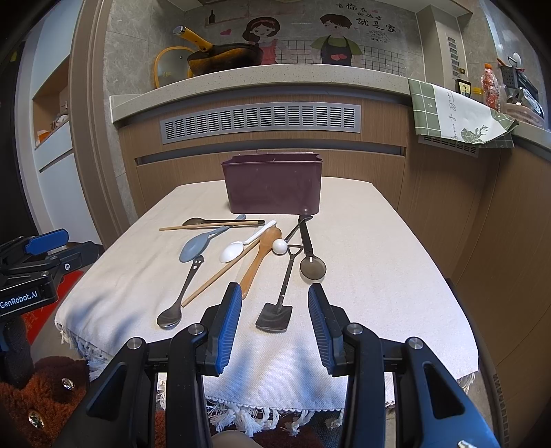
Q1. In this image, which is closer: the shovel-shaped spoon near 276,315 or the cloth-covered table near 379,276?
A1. The shovel-shaped spoon

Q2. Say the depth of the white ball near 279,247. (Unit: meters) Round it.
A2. 0.30 m

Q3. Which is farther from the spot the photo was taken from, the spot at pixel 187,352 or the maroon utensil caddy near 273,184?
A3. The maroon utensil caddy near 273,184

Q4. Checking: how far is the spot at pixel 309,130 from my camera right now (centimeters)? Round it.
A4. 52 cm

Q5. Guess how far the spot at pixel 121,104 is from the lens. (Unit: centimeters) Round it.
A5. 47 cm

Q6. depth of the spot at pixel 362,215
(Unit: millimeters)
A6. 394 mm

